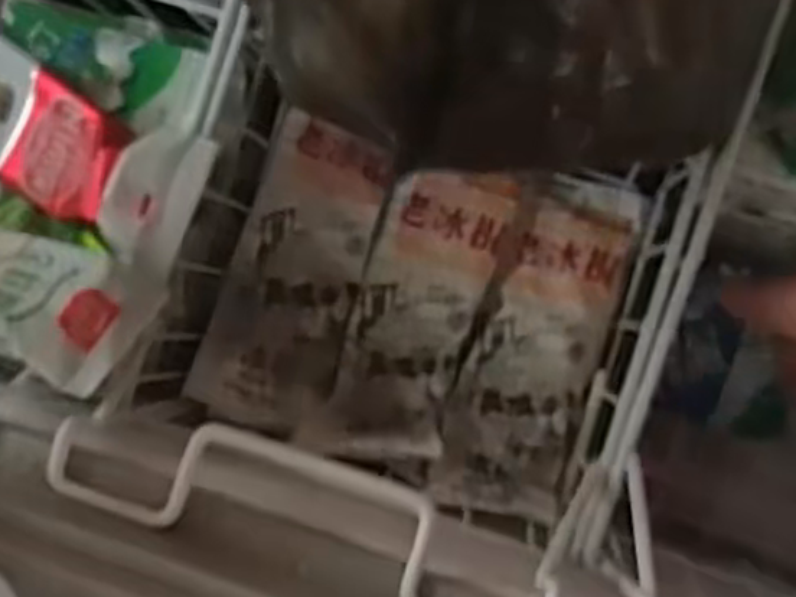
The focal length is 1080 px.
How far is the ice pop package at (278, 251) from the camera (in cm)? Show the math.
Edges: (352, 134), (244, 424)
Actual span ≈ 15.6 cm
Apparent span = √((352 - 244)² + (424 - 134)²) = 309 px
Distance = focal length · actual span / apparent span = 1080 · 15.6 / 309 = 54.5 cm
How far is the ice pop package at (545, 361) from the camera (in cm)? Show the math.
Edges: (574, 204), (486, 511)
Actual span ≈ 15.6 cm
Apparent span = √((574 - 486)² + (511 - 204)²) = 319 px
Distance = focal length · actual span / apparent span = 1080 · 15.6 / 319 = 52.8 cm
